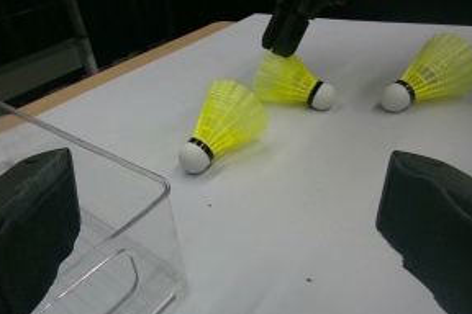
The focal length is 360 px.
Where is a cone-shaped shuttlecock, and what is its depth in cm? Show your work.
Location: (285, 84)
Edges: (256, 75), (334, 86)
Size in pixels = sqrt((334 - 256)^2 + (86 - 75)^2) = 79 px
True size ≈ 8.4 cm
Depth = focal length * true size / size in pixels = 360 * 8.4 / 79 = 38.3 cm
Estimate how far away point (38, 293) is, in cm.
7.8
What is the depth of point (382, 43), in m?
0.53
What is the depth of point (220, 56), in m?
0.55
